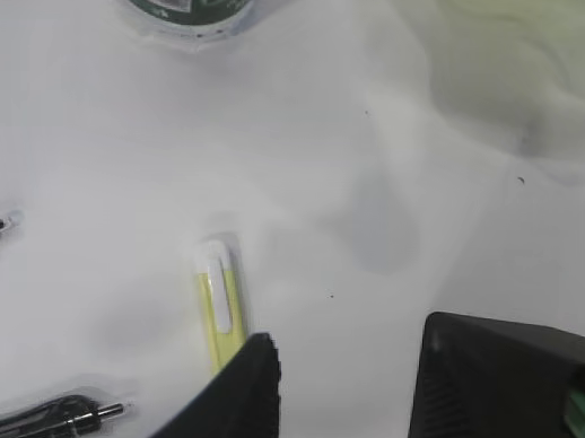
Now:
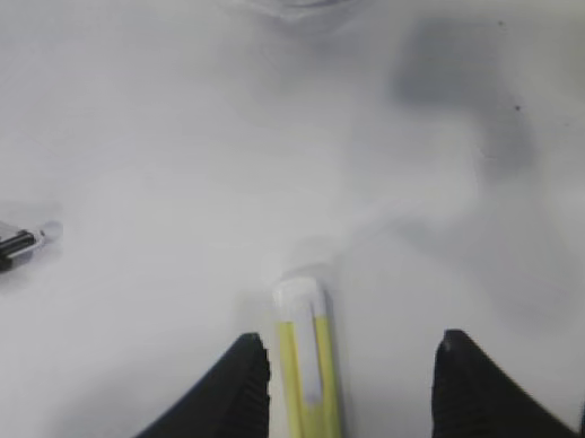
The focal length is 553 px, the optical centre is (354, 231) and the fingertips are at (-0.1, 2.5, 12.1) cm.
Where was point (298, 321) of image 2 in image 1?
[211, 272]
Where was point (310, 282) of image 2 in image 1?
[219, 245]
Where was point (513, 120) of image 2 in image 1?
[365, 122]
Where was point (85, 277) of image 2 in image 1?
[45, 250]
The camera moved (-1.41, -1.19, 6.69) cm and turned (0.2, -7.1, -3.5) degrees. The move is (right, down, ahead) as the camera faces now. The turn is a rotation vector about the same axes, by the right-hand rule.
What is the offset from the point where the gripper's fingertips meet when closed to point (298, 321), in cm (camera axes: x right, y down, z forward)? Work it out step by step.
Match in image 1: (211, 272)
Lens distortion: small
Without the rotation = (211, 272) rotated by (-0.2, 7.1, 3.5) degrees = (280, 266)
Parallax in y = 266 - 321 = -55 px
Pixels from centre = 266 - 231 = 35 px
Depth = (focal length * move down - pixels from centre * move ahead) / parallax = (553 * (-1.19) - 35 * 6.69) / (-55) = (-658.07 - 234.15) / (-55) = -892.22 / (-55) = 16.2 cm
Right of the camera = (x - centre x) * depth / focal length = (298 - 354) * 16.2 / 553 = -1.6 cm
Down from the camera = (y - centre y) * depth / focal length = (321 - 231) * 16.2 / 553 = 2.6 cm
From the fingertips = (right, down, depth) - fingertips = (-1.6, 2.6, 16.2) - (-0.1, 2.5, 12.1) = (-1.5, 0.1, 4.1) cm
Is that point where the fingertips would close? no
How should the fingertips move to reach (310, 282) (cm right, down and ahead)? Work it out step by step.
Match in image 1: (219, 245)
Lens distortion: small
Without the rotation = (219, 245) rotated by (-0.2, 7.1, 3.5) degrees = (289, 241)
Parallax in y = 241 - 282 = -41 px
Pixels from centre = 241 - 231 = 10 px
Depth = (focal length * move down - pixels from centre * move ahead) / parallax = (553 * (-1.19) - 10 * 6.69) / (-41) = (-658.07 - 66.9) / (-41) = -724.97 / (-41) = 17.7 cm
Right of the camera = (x - centre x) * depth / focal length = (310 - 354) * 17.7 / 553 = -1.4 cm
Down from the camera = (y - centre y) * depth / focal length = (282 - 231) * 17.7 / 553 = 1.6 cm
From the fingertips = (right, down, depth) - fingertips = (-1.4, 1.6, 17.7) - (-0.1, 2.5, 12.1) = (-1.3, -0.9, 5.6) cm
Is that point where the fingertips would close? no
